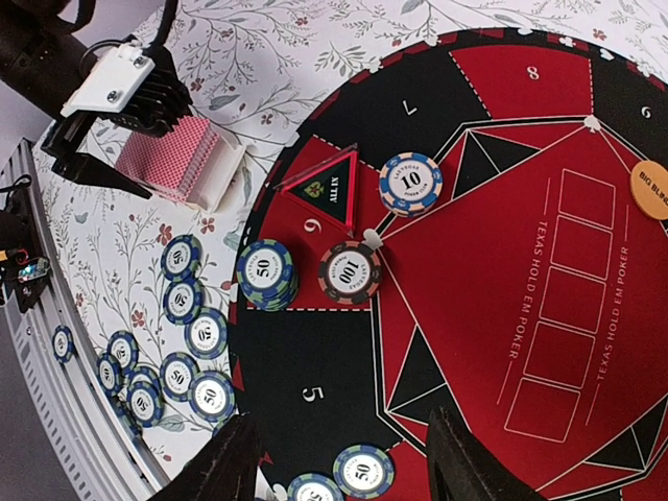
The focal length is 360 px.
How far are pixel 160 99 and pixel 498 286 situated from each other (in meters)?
0.23

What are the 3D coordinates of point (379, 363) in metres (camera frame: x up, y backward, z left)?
(-0.073, -0.217, -0.028)

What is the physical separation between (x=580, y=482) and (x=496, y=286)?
0.503 feet

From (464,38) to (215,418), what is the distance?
1.218 feet

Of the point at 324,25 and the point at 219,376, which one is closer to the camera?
the point at 219,376

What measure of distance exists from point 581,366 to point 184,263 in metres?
0.30

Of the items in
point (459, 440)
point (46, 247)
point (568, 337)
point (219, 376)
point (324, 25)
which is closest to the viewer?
point (459, 440)

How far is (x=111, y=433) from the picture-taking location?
0.821 feet

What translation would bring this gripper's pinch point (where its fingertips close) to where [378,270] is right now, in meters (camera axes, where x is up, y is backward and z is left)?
(0.039, -0.121, -0.024)

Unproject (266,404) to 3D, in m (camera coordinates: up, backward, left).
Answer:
(-0.107, -0.226, 0.047)

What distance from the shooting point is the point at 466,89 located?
251mm

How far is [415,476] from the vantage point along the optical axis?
0.630 ft

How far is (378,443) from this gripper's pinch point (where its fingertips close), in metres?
0.13

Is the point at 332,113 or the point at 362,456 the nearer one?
the point at 362,456

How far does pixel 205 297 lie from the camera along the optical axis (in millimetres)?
260

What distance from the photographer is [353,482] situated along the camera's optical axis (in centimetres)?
19.7

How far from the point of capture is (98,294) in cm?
28.8

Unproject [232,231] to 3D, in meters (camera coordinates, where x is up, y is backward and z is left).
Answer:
(0.013, -0.268, 0.080)

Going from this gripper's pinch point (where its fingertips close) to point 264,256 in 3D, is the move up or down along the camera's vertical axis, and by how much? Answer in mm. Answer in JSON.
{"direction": "up", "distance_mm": 47}

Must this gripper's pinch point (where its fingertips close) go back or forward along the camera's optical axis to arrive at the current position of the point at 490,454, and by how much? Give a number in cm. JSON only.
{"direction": "back", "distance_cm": 2.8}

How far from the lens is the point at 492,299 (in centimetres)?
21.0

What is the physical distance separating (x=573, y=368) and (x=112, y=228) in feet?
1.32

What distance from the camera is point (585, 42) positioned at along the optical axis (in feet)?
0.78

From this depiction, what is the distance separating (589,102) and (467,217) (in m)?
0.15

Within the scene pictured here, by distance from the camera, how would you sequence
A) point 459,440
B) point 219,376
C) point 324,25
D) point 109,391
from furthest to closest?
1. point 324,25
2. point 109,391
3. point 219,376
4. point 459,440

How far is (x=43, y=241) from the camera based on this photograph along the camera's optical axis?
0.33m
